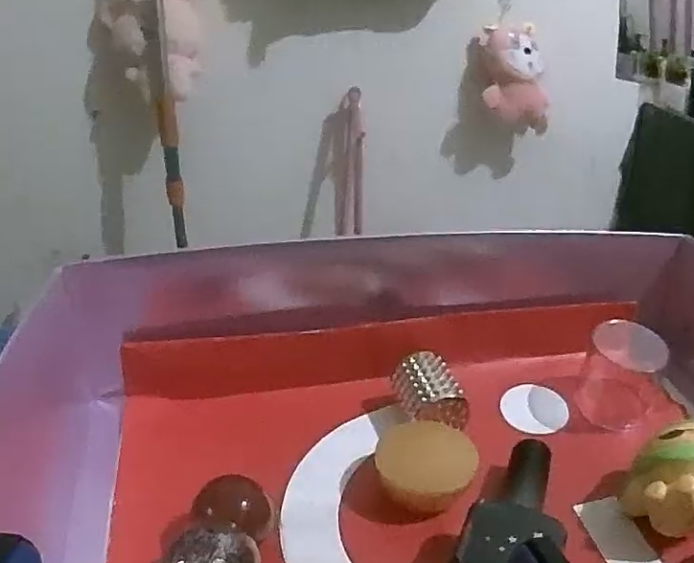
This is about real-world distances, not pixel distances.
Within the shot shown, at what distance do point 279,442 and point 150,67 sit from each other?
0.98 m

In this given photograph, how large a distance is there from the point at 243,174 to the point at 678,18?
1227 mm

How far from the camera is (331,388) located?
0.26 meters

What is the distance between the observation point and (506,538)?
0.16 metres

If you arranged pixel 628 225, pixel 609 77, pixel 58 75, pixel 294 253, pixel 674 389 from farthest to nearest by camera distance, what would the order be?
pixel 628 225 > pixel 609 77 > pixel 58 75 > pixel 674 389 > pixel 294 253

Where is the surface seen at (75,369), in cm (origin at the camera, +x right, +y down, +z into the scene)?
(-11.1, 3.4, 22.2)

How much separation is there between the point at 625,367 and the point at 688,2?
1.58 meters

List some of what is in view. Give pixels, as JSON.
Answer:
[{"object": "black polish bottle", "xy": [506, 532]}]

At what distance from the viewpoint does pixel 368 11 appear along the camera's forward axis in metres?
1.17

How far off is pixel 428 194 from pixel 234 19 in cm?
58.6

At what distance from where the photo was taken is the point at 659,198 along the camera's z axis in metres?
1.33

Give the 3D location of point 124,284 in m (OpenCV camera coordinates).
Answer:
(-0.091, 0.000, 0.231)

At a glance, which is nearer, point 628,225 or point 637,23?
point 637,23

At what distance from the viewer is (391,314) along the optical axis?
0.862 ft

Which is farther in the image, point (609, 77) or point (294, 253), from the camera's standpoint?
point (609, 77)

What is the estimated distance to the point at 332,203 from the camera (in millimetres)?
1326

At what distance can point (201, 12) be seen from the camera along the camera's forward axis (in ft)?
3.58

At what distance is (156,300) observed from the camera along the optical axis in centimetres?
23.7
